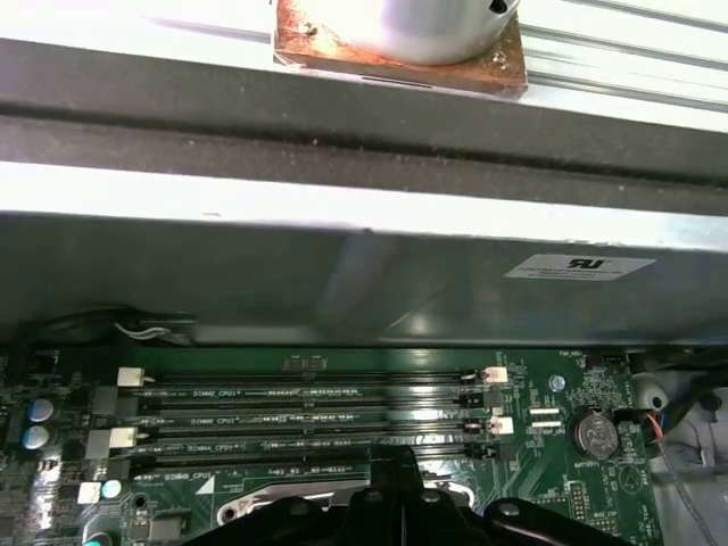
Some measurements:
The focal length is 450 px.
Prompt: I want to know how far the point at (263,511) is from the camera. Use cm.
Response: Depth: 10.1 centimetres.

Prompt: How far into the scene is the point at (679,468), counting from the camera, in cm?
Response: 23.1 centimetres or so.

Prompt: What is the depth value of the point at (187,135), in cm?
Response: 4.8 centimetres, roughly.

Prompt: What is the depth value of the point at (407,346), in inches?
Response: Estimated at 7.7 inches.

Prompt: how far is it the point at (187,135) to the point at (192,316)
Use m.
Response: ~0.113 metres

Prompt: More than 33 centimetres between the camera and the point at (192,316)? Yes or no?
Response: No

